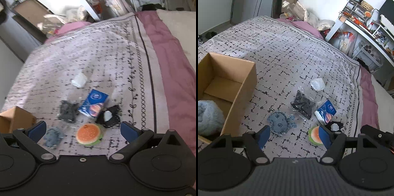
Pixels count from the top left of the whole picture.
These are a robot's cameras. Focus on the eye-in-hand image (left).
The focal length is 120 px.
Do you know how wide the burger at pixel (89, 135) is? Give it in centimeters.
Around 6.1 centimeters.
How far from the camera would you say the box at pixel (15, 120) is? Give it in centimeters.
Around 31.7 centimeters.
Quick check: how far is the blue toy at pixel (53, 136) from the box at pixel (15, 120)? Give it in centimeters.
Around 13.3 centimeters.
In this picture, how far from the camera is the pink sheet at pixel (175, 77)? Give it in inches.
Around 9.2 inches.
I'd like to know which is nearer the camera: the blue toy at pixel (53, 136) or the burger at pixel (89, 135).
The burger.
